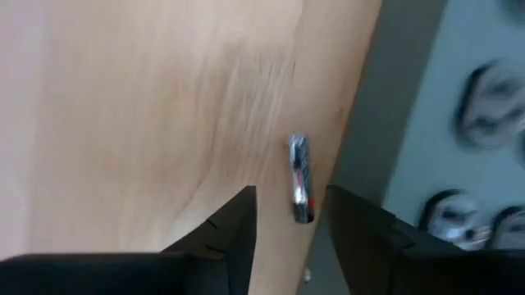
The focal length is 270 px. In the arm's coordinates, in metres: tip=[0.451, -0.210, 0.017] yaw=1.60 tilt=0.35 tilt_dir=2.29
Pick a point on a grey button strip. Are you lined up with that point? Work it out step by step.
Grey button strip: pixel (410, 123)
Going straight down, the gripper lands at: (276, 183)
Gap right in the picture ≈ 0.034 m
Gap up in the picture ≈ 0.030 m
Picture right, in the arm's axes = (cos(yaw), sin(yaw)) = (cos(1.60), sin(1.60)) = (-0.029, 1.000)
Picture up, in the arm's axes = (-sin(yaw), cos(yaw)) = (-1.000, -0.029)
Move = gap right × picture right + gap up × picture up = 0.034 × (-0.029, 1.000) + 0.030 × (-1.000, -0.029) = (-0.031, 0.033) m
Goal = tip + move = (0.451, -0.210) + (-0.031, 0.033) = (0.420, -0.177) m
Distance to move = √((-0.031)² + 0.033²) = 0.045 m
Lined up (within 0.02 m)? 0.045 ≥ 0.02, so no
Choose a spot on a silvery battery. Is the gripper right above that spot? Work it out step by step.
Silvery battery: pixel (301, 179)
Going straight down, the gripper lands at: (276, 183)
Gap right in the picture ≈ 0.011 m
Gap up in the picture ≈ 0.002 m
Picture right, in the arm's axes = (cos(yaw), sin(yaw)) = (cos(1.60), sin(1.60)) = (-0.029, 1.000)
Picture up, in the arm's axes = (-sin(yaw), cos(yaw)) = (-1.000, -0.029)
Move = gap right × picture right + gap up × picture up = 0.011 × (-0.029, 1.000) + 0.002 × (-1.000, -0.029) = (-0.002, 0.011) m
Goal = tip + move = (0.451, -0.210) + (-0.002, 0.011) = (0.449, -0.199) m
Distance to move = √((-0.002)² + 0.011²) = 0.011 m
Lined up (within 0.02 m)? 0.011 < 0.02, so yes
